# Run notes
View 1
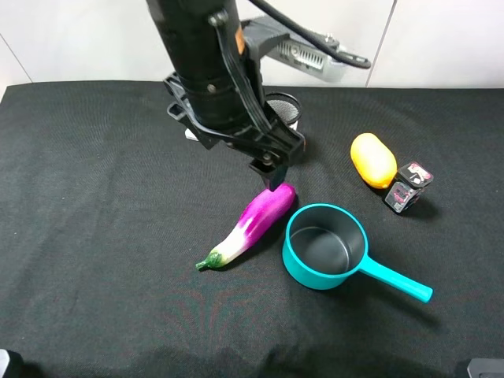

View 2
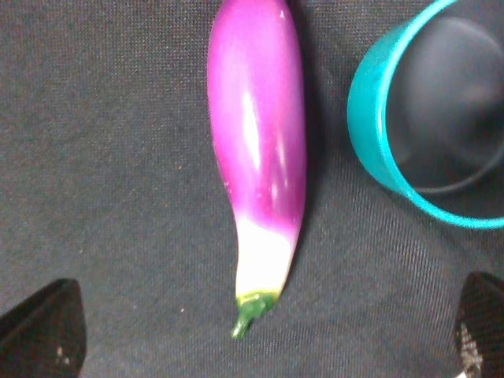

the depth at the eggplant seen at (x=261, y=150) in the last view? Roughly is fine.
Somewhere near 24cm.
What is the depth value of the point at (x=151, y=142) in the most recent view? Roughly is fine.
Roughly 28cm.
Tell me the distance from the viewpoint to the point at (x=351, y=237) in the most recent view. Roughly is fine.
Depth: 30cm.
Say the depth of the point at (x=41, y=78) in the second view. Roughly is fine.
Depth: 27cm.
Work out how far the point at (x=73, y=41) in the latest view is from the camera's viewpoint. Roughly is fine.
It's roughly 27cm from the lens.
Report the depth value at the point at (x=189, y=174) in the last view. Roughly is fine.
28cm, roughly.
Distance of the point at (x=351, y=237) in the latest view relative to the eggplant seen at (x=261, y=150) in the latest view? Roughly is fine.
Roughly 10cm in a straight line.
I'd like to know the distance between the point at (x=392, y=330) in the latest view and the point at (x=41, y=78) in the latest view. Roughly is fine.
Straight line: 26cm.
